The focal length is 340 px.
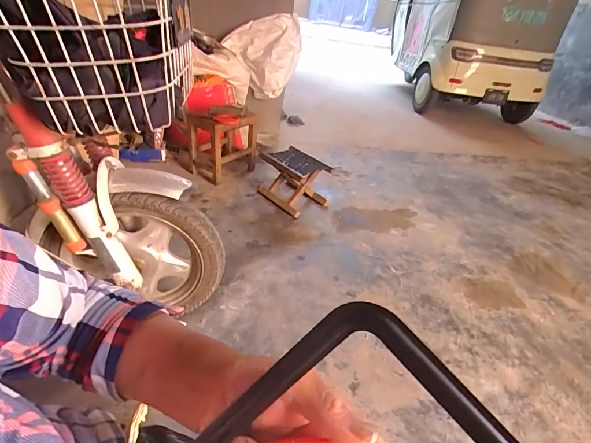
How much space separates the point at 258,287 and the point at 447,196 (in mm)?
1134

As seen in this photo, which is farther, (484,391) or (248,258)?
(248,258)

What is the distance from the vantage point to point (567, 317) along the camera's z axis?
112.1 centimetres

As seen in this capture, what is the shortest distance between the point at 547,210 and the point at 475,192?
0.353 m

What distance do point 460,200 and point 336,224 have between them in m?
0.692

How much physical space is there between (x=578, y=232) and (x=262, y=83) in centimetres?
177.6

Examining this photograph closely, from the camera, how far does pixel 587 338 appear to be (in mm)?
1052

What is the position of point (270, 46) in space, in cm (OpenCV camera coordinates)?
(-14.4, -102.6, 198.5)

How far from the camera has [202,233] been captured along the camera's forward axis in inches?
30.95

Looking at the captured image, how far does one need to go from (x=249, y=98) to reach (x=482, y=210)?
5.715 ft

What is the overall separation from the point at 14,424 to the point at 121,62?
1.438 feet

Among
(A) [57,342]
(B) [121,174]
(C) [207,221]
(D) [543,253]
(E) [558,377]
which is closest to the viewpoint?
(A) [57,342]

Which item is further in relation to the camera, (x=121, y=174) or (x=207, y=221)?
(x=207, y=221)

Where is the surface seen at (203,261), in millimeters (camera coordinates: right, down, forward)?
(-228, 98, 840)

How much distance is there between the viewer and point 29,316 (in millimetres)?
283

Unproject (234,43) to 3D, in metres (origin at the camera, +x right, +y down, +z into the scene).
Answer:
(-0.330, -0.961, 1.829)

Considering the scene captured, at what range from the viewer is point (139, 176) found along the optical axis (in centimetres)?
72.0

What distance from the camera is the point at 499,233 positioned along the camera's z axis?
151.1 centimetres

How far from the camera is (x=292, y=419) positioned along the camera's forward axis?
22.4cm

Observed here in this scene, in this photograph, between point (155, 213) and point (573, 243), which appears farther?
point (573, 243)

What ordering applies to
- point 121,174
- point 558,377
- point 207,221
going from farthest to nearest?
point 558,377 > point 207,221 > point 121,174

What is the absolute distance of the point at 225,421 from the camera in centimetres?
22.8

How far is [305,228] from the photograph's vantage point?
4.668 ft
